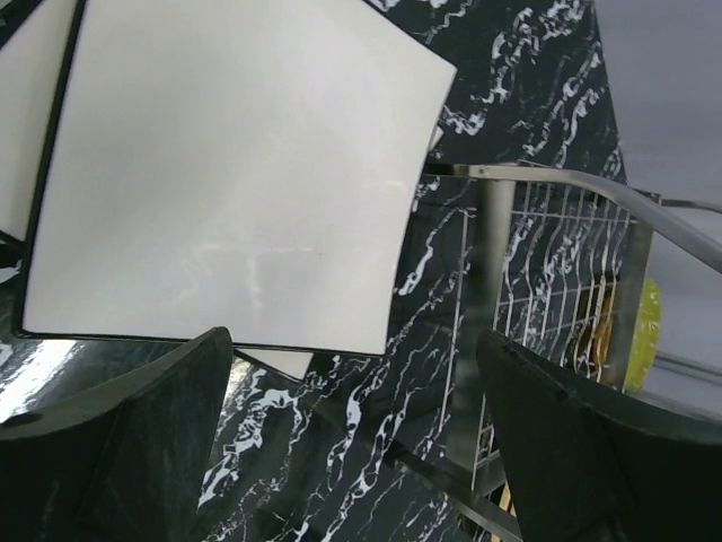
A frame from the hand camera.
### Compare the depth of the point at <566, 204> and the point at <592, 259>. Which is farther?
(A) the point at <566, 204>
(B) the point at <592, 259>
(B) the point at <592, 259>

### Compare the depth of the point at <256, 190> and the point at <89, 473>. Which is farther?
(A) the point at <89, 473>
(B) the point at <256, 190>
(B) the point at <256, 190>

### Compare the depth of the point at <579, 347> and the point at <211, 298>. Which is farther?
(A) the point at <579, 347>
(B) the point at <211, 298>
(A) the point at <579, 347>

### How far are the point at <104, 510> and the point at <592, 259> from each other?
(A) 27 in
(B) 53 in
(A) 27 in

